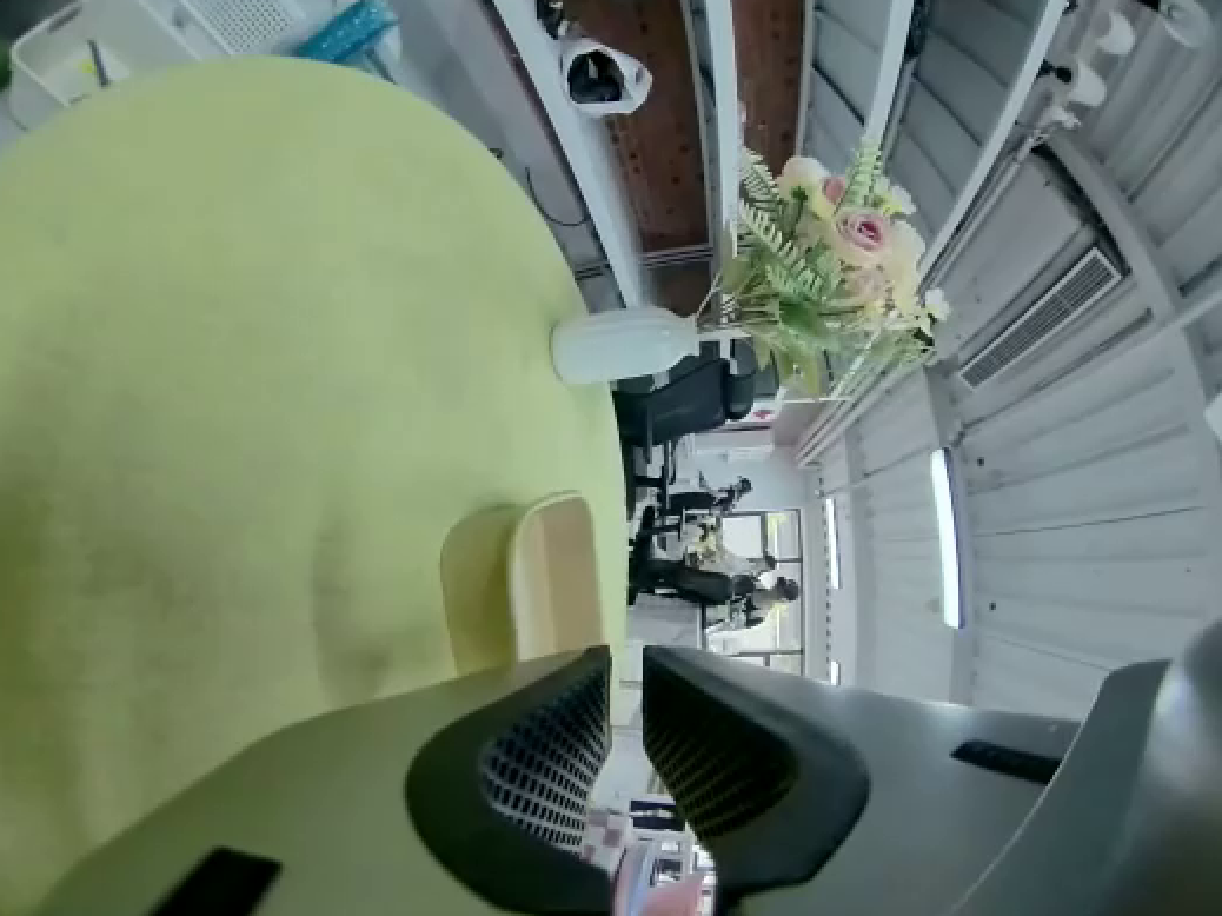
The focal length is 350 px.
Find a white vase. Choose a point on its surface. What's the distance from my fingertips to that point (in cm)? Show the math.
Where the fingertips would meet: pixel (646, 646), depth ≈ 11.0 cm
White vase: pixel (632, 342), depth ≈ 29.3 cm
Ahead = object depth - fingertip depth = 29.3 - 11.0 = 18.3 cm
Right of the fingertips ≈ 0.1 cm
Down from the fingertips ≈ -17.3 cm
Straight-line distance = sqrt(ahead^2 + right^2 + down^2) = sqrt(18.3^2 + 0.1^2 + (-17.3)^2) = 25.2 cm
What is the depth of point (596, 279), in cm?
216.1
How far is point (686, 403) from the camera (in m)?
1.797
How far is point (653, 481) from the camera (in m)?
2.048
